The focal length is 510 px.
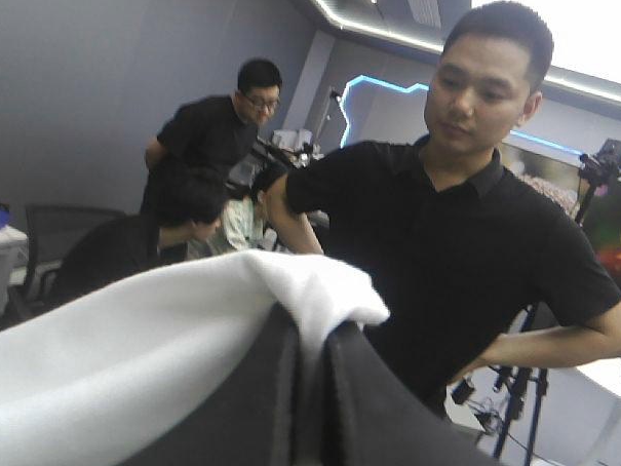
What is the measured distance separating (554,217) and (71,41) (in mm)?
2254

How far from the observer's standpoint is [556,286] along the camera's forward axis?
33.51 inches

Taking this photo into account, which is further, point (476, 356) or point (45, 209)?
point (45, 209)

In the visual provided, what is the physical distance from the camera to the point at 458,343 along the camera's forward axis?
35.51 inches

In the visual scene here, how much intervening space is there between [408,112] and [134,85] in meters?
2.532

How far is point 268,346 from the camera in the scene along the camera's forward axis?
96 mm

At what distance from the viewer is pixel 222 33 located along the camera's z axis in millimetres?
3266

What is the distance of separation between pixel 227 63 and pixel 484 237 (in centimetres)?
297.7

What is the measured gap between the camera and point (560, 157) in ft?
12.972

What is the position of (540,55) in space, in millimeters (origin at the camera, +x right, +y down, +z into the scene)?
(326, -252, 718)

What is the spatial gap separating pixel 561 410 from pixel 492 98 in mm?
2712

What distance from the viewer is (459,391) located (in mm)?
1634

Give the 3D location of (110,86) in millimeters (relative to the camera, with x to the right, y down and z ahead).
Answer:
(-1043, -763, 2607)

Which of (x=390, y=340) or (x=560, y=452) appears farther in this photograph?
(x=560, y=452)

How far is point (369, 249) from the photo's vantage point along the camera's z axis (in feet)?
3.098

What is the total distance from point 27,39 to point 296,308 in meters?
2.474

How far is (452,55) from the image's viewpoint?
74.4cm

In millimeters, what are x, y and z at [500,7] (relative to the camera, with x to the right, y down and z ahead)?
(269, -320, 712)

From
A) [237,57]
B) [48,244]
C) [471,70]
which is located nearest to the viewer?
[471,70]

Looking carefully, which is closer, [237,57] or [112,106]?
[112,106]

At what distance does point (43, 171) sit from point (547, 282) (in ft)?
7.818

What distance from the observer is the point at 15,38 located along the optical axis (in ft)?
6.779

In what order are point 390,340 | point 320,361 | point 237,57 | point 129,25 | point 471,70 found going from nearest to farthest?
point 320,361 → point 471,70 → point 390,340 → point 129,25 → point 237,57
